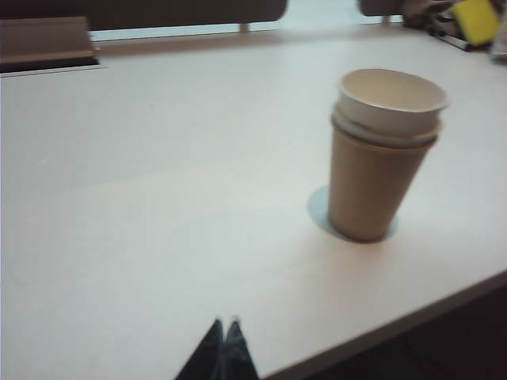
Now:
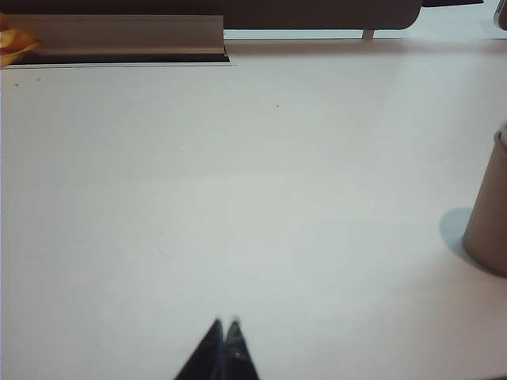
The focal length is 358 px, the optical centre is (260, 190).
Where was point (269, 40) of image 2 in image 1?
[143, 39]
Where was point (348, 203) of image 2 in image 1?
[225, 197]
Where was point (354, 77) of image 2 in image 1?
[230, 71]
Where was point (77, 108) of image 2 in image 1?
out of view
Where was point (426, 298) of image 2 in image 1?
[296, 274]
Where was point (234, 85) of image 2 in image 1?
[104, 89]
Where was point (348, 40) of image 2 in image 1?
[225, 35]
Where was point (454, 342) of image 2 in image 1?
[320, 311]
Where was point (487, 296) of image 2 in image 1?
[349, 262]
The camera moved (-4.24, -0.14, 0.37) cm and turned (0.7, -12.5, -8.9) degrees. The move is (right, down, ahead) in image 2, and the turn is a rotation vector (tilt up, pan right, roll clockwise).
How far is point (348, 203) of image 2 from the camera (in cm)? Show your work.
Match in image 1: (225, 197)
Lens distortion: small
Without the rotation = (225, 197) rotated by (-0.7, 12.5, 8.9) degrees = (302, 202)
Parallax in x = 302 - 348 = -46 px
Pixels from centre = 302 - 260 = 42 px
Depth = (focal length * move right - pixels from centre * move ahead) / parallax = (358 * (-4.24) - 42 * 0.37) / (-46) = (-1517.92 - 15.54) / (-46) = -1533.46 / (-46) = 33.3 cm
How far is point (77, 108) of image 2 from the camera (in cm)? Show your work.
Match in image 1: out of view, so can't triangulate
Depth ≈ 46.4 cm
